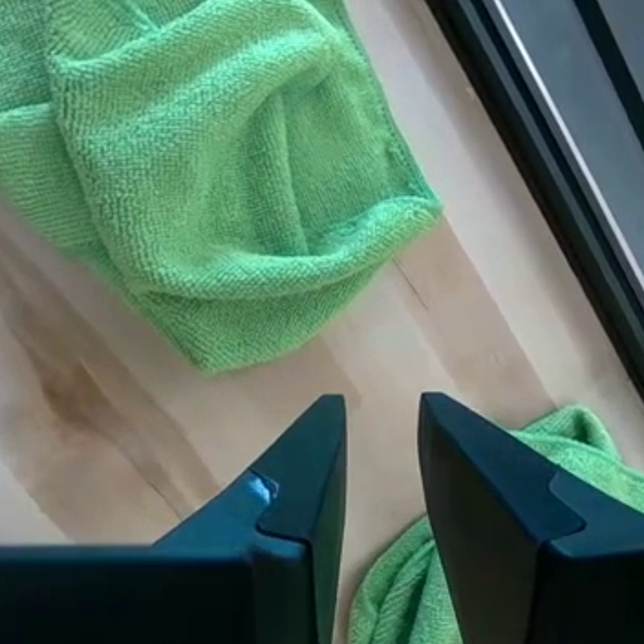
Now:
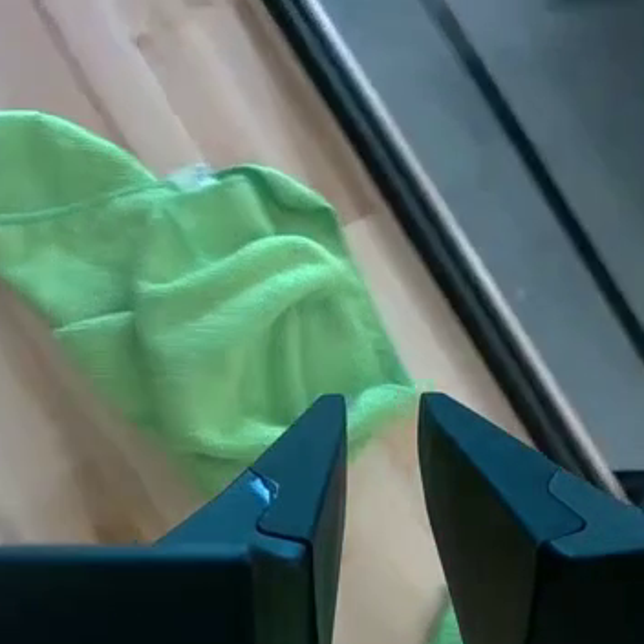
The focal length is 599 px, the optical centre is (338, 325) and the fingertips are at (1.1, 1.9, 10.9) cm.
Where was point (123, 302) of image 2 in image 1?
[37, 89]
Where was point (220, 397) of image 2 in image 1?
[184, 219]
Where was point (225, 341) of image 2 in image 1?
[186, 141]
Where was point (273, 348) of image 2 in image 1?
[252, 151]
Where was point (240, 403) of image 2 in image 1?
[211, 226]
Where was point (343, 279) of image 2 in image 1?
[341, 53]
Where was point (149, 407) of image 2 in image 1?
[88, 233]
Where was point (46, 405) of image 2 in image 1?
out of view
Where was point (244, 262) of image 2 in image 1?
[203, 26]
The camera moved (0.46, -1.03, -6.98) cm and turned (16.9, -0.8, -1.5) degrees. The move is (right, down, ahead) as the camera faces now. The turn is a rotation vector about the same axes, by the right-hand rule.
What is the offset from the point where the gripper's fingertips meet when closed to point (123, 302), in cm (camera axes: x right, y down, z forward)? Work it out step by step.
Match in image 1: (37, 89)
Lens distortion: small
Corrected for the turn = (37, 89) rotated by (-16.9, 0.8, 1.5) degrees = (71, 271)
Parallax in x = 71 - 123 = -52 px
Pixels from centre = 71 - 338 = -267 px
Depth = (focal length × move right - pixels from centre × move ahead) / parallax = (599 × 0.46 - (-267) × (-6.98)) / (-52) = (275.54 - 1863.66) / (-52) = -1588.12 / (-52) = 30.5 cm
Right of the camera = (x - centre x) × depth / focal length = (123 - 338) × 30.5 / 599 = -10.9 cm
Down from the camera = (y - centre y) × depth / focal length = (302 - 325) × 30.5 / 599 = -1.2 cm
From the fingertips = (right, down, depth) - fingertips = (-10.9, -1.2, 30.5) - (1.1, 1.9, 10.9) = (-12.0, -3.1, 19.6) cm
Is that point where the fingertips would close? no
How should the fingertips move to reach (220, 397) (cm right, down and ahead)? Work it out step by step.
Match in image 1: (184, 219)
Lens distortion: small
Corrected for the turn = (184, 219) rotated by (-16.9, 0.8, 1.5) degrees = (195, 393)
Parallax in x = 195 - 220 = -25 px
Pixels from centre = 195 - 338 = -143 px
Depth = (focal length × move right - pixels from centre × move ahead) / parallax = (599 × 0.46 - (-143) × (-6.98)) / (-25) = (275.54 - 998.14) / (-25) = -722.6 / (-25) = 28.9 cm
Right of the camera = (x - centre x) × depth / focal length = (220 - 338) × 28.9 / 599 = -5.7 cm
Down from the camera = (y - centre y) × depth / focal length = (397 - 325) × 28.9 / 599 = 3.5 cm
From the fingertips = (right, down, depth) - fingertips = (-5.7, 3.5, 28.9) - (1.1, 1.9, 10.9) = (-6.8, 1.6, 18.0) cm
Is that point where the fingertips would close? no
